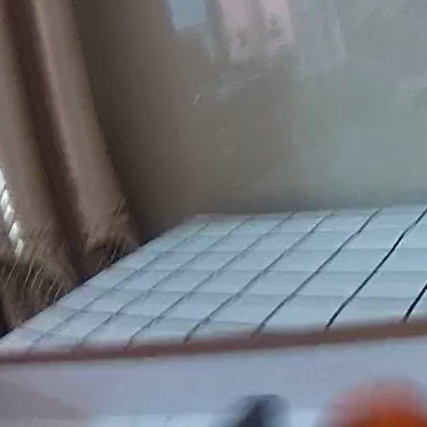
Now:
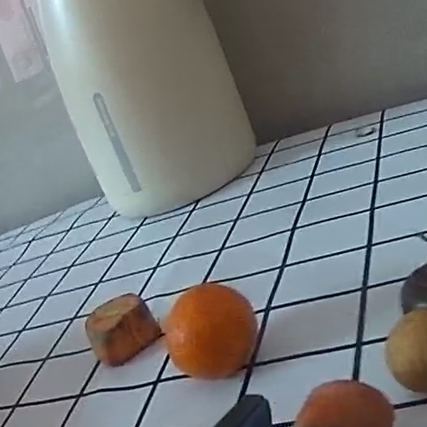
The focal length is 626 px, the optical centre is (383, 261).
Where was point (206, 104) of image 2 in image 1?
out of view
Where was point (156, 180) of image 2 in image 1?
out of view
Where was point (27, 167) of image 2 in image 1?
out of view
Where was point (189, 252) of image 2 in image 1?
out of view
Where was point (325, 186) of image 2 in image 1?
out of view
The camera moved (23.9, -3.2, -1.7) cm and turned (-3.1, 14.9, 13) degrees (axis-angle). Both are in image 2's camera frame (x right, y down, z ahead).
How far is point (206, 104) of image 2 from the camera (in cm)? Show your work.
Same point in image 1: out of view, so can't triangulate
Estimated depth ≈ 42.7 cm
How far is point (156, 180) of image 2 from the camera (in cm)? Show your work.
Same point in image 1: out of view, so can't triangulate
Estimated depth ≈ 42.3 cm
